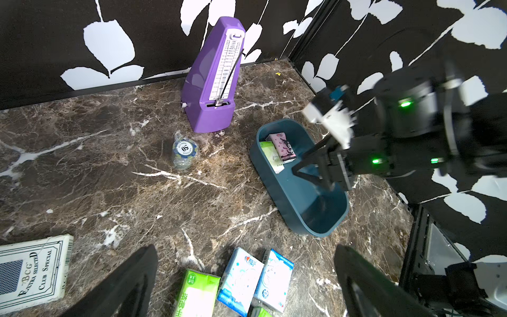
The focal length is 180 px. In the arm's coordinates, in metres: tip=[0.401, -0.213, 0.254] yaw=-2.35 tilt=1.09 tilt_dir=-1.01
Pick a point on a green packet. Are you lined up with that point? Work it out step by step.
Green packet: pixel (194, 304)
Going straight down, the gripper lands at: (190, 267)
Error right in the picture ≈ 0.012 m
Error up in the picture ≈ -0.040 m
Picture right, in the arm's axes = (cos(yaw), sin(yaw)) = (cos(-2.35), sin(-2.35)) = (-0.703, -0.711)
Picture up, in the arm's axes = (-sin(yaw), cos(yaw)) = (0.711, -0.703)
Move = error right * picture right + error up * picture up = 0.012 * (-0.703, -0.711) + (-0.040) * (0.711, -0.703) = (-0.037, 0.020) m
Target = tip + move = (0.401, -0.213) + (-0.037, 0.020) = (0.364, -0.193) m
Distance to move = sqrt((-0.037)^2 + 0.020^2) = 0.042 m
Lined up (within 0.02 m)? 0.042 >= 0.02, so no
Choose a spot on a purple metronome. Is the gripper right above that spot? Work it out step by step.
Purple metronome: pixel (208, 90)
Going straight down, the gripper lands at: (190, 267)
Error right in the picture ≈ -0.022 m (as if seen from straight overhead; perspective puts the point's pixel right of the landing spot)
Error up in the picture ≈ 0.266 m
Picture right, in the arm's axes = (cos(yaw), sin(yaw)) = (cos(-2.35), sin(-2.35)) = (-0.703, -0.711)
Picture up, in the arm's axes = (-sin(yaw), cos(yaw)) = (0.711, -0.703)
Move = error right * picture right + error up * picture up = -0.022 * (-0.703, -0.711) + 0.266 * (0.711, -0.703) = (0.205, -0.171) m
Target = tip + move = (0.401, -0.213) + (0.205, -0.171) = (0.606, -0.384) m
Distance to move = sqrt(0.205^2 + (-0.171)^2) = 0.267 m
Lined up (within 0.02 m)? 0.267 >= 0.02, so no
